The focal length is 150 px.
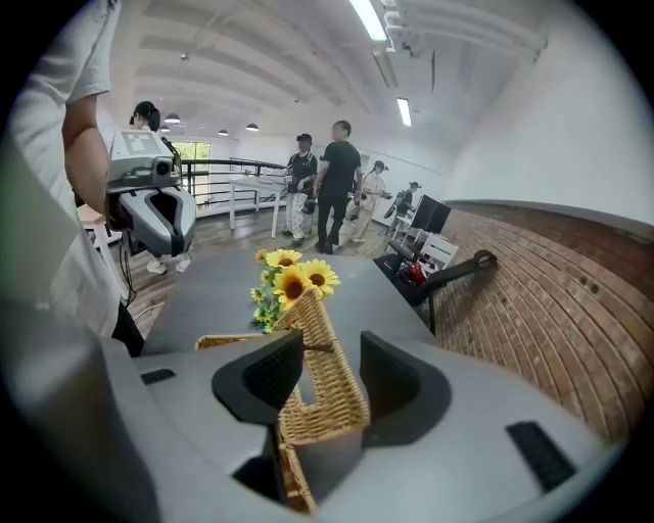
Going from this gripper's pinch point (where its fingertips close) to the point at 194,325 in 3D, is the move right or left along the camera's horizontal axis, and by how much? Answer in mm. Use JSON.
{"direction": "left", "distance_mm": 318}

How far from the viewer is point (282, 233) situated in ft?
8.799

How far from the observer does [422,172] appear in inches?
147.14

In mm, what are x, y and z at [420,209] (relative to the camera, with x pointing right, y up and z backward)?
(1245, 666, -1924)

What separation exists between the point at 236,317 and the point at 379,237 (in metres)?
3.847

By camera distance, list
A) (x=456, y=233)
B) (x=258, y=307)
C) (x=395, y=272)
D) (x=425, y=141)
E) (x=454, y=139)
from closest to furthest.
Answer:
(x=258, y=307), (x=395, y=272), (x=456, y=233), (x=454, y=139), (x=425, y=141)

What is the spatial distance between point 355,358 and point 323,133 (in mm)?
5418

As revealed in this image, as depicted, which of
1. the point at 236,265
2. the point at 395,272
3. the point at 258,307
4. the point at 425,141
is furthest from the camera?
the point at 425,141

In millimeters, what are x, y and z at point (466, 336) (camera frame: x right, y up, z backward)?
(988, -576, -835)

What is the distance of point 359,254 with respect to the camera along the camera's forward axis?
273.0cm

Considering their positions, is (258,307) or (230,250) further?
(230,250)

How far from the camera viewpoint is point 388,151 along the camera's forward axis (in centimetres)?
389.7

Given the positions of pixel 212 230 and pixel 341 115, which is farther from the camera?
pixel 341 115

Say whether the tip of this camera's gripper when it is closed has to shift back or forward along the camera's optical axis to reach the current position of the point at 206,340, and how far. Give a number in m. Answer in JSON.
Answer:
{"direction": "forward", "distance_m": 0.088}

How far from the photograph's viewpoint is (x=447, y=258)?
1.564m

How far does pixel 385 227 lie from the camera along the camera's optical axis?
15.617 ft

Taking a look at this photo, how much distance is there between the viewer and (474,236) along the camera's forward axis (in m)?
1.379

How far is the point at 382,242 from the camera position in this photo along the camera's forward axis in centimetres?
357.0

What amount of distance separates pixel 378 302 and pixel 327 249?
201.5cm

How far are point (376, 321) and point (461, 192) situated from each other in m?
2.866

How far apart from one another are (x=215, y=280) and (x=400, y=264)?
1209 mm

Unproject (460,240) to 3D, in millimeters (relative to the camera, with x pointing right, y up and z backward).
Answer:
(1787, 237, -1760)

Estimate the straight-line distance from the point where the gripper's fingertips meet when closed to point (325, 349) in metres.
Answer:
0.054

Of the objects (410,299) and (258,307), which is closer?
(258,307)

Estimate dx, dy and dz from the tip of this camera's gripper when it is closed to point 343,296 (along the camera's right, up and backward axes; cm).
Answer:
(5.1, -8.1, -41.1)

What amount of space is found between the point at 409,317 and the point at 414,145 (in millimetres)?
5017

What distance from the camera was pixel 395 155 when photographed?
12.695 feet
